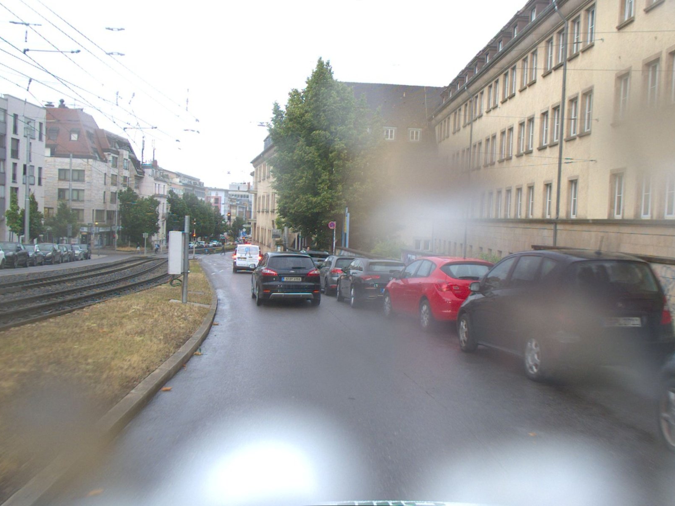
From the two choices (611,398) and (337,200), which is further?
(337,200)

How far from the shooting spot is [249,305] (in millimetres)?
18518

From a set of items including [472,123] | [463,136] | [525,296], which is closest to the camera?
[525,296]

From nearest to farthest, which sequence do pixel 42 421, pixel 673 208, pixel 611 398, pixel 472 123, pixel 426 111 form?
pixel 42 421, pixel 611 398, pixel 673 208, pixel 472 123, pixel 426 111

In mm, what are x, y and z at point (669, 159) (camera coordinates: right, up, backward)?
(11735, 3171, -23769)

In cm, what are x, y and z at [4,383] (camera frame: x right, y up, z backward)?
(-319, -119, -662)

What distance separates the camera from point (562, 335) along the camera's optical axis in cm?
788

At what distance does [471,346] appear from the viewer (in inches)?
424

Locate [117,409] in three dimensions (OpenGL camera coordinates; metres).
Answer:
(-2.00, -1.35, -6.24)

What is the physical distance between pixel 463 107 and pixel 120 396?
186 feet

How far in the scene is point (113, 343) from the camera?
9.49m

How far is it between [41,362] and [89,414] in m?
2.31

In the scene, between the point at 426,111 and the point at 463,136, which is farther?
the point at 426,111

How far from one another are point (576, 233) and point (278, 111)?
28.5 metres

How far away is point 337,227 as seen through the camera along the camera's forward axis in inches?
1635

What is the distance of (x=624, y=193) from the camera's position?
27.5 meters

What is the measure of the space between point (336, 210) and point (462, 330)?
112ft

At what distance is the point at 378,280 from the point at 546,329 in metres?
10.4

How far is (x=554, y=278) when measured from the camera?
816 centimetres

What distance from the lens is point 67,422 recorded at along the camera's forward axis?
547cm

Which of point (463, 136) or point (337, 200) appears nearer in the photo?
point (337, 200)

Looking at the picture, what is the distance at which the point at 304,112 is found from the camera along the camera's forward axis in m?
48.7

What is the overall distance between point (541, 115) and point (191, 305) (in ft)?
91.6
